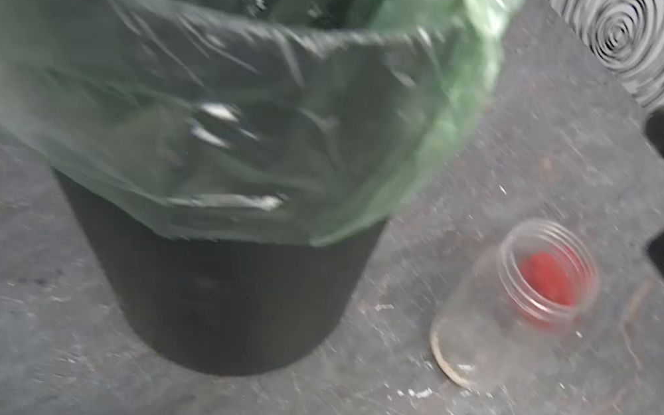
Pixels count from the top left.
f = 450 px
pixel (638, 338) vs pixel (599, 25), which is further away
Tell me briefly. pixel (599, 25)
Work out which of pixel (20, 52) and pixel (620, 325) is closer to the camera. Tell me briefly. Pixel (20, 52) is closest.
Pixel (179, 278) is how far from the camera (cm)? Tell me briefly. About 20.7 cm.
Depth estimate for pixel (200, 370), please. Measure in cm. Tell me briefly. Estimated at 30.3 cm.
